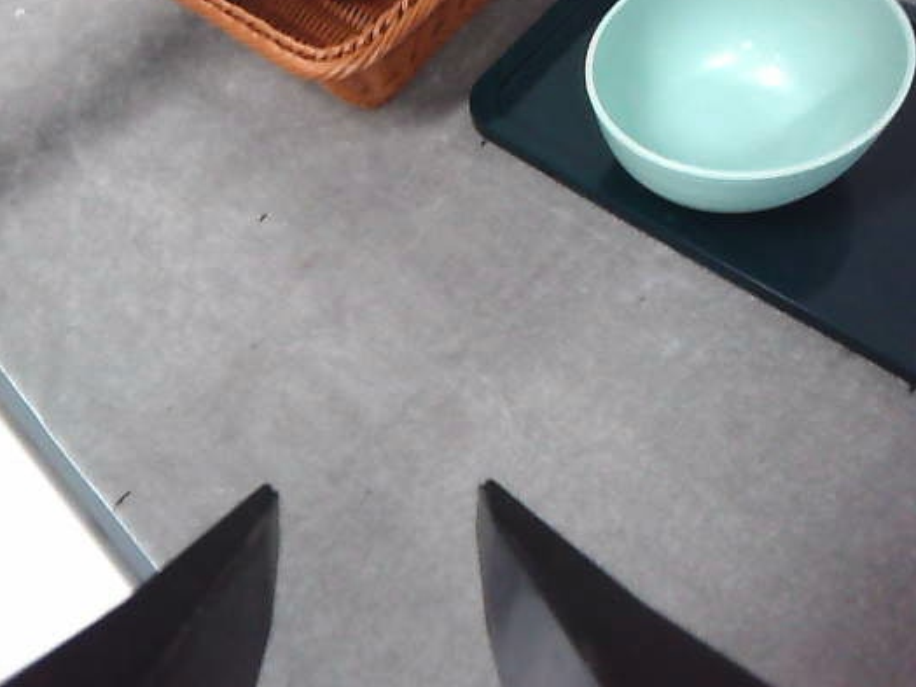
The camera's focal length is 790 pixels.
* **gripper lateral delta to the bowl located at [756, 70] (meters):** right: 0.178
* **the bowl located at [756, 70] forward separation from fingertips along the approach axis (meters):** 0.282
* **hand-cam up/down offset from the tool axis to the bowl located at [756, 70] (meters):** up: 0.047
